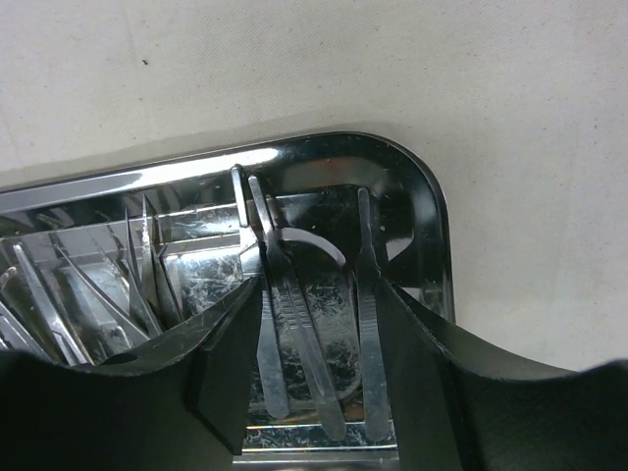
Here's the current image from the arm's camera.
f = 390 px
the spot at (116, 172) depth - 14.5 cm
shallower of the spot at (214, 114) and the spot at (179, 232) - the spot at (214, 114)
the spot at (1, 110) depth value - 14.2 cm
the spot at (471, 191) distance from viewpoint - 13.5 cm
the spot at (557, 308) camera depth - 15.1 cm
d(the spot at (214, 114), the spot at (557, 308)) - 14.9 cm
